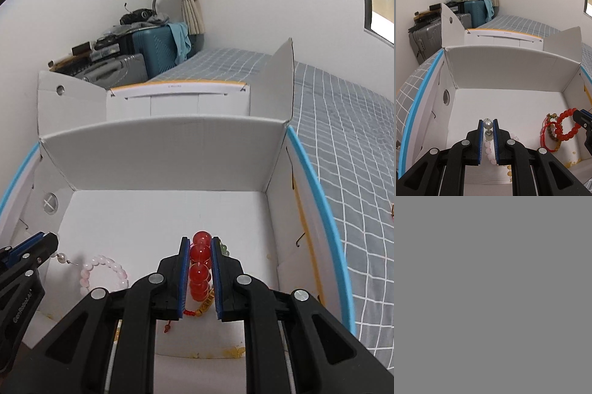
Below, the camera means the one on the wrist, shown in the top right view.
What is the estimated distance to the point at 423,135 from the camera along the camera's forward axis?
0.103 metres

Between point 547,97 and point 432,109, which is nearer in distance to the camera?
point 432,109

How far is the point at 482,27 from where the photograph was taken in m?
0.648

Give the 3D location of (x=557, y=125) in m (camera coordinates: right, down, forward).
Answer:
(0.132, 0.057, 0.177)

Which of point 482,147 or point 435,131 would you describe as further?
point 482,147

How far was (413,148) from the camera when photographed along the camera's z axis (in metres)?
0.077

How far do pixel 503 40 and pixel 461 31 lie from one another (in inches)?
6.64

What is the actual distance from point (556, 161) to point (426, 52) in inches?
27.61

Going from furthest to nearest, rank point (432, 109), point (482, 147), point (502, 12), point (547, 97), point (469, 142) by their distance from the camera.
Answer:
point (502, 12) > point (547, 97) > point (482, 147) > point (432, 109) > point (469, 142)

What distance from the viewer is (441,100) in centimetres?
16.9

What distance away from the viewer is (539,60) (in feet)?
0.637

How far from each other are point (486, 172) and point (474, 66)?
210 mm

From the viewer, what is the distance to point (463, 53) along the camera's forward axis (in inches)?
6.90

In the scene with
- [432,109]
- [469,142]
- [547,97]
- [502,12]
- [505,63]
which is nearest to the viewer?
[469,142]

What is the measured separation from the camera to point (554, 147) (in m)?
0.181

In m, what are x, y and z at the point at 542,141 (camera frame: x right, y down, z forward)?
(0.105, 0.091, 0.187)

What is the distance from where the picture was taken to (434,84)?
13.8 centimetres

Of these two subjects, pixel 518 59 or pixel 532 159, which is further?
pixel 518 59

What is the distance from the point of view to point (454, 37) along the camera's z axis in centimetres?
22.0

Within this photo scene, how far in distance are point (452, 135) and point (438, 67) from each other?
0.444 ft

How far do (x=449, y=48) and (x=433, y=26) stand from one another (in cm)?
44.3

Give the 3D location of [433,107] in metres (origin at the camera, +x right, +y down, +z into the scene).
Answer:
(-0.093, 0.014, 0.140)

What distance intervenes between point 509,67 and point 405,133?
0.213 m
